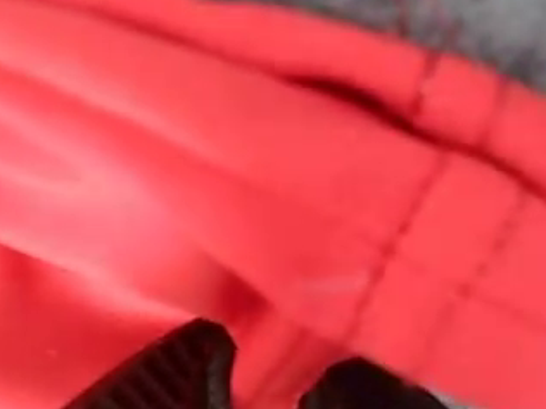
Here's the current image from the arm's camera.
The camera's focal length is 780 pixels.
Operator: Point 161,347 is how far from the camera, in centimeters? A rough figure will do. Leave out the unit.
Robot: 11
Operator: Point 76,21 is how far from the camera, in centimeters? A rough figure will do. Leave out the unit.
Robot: 8
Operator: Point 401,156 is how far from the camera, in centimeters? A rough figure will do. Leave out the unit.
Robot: 8
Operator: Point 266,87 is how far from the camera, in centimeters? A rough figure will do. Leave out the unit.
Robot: 8
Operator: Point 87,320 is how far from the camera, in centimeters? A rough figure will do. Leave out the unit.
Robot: 12
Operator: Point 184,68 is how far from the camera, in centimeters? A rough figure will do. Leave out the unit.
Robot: 8
